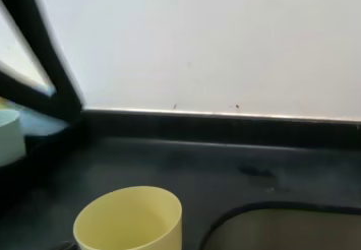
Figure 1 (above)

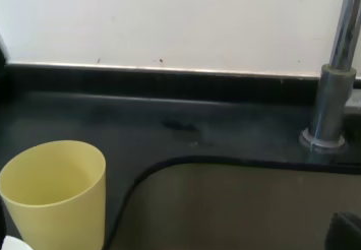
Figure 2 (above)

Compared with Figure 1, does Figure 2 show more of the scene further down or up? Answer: down
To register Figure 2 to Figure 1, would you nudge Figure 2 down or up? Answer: down
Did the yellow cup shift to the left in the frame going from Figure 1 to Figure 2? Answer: yes
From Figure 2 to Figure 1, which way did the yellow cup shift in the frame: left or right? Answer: right
